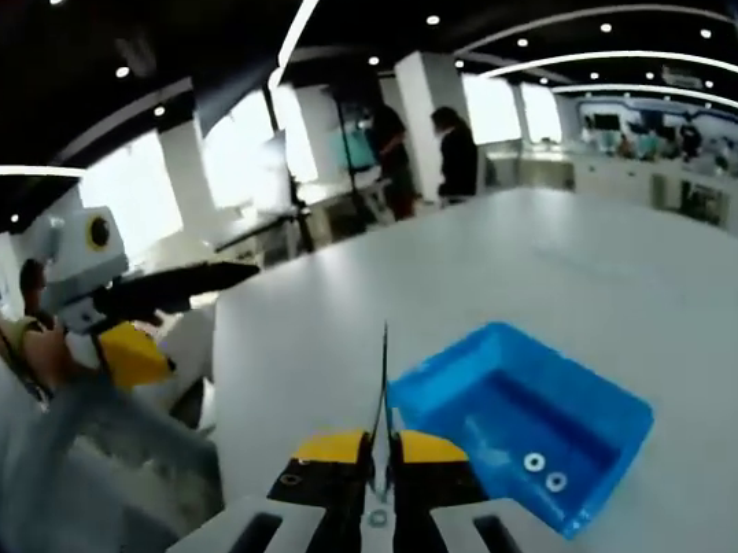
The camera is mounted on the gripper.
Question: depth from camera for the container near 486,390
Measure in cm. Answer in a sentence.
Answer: From the viewpoint of this photo, the container near 486,390 is 23.5 cm away.

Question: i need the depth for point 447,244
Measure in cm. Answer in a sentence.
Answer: Point 447,244 is at a depth of 60.4 cm.

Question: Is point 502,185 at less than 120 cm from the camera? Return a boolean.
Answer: False

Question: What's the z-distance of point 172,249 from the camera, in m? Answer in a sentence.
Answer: Point 172,249 sits 3.282 m from the camera.

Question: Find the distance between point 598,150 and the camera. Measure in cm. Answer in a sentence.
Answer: From the lens, point 598,150 is about 320.2 cm away.

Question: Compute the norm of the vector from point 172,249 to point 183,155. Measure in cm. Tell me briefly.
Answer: Straight-line distance, point 172,249 to point 183,155: 125.8 cm.

